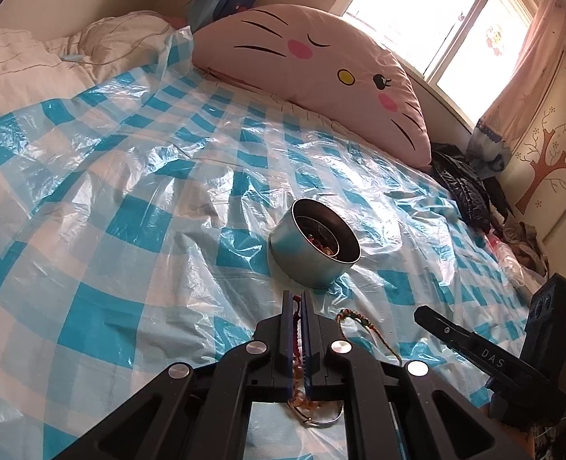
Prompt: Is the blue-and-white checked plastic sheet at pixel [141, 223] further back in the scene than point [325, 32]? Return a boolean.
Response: false

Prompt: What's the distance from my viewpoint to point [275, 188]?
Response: roughly 35.8 centimeters

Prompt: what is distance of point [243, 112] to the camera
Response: roughly 61.4 centimeters

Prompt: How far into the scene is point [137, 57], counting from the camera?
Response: roughly 41.5 centimeters

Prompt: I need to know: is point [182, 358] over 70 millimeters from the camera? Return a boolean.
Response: true

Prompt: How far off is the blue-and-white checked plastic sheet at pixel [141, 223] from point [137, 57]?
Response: roughly 50.6 centimeters

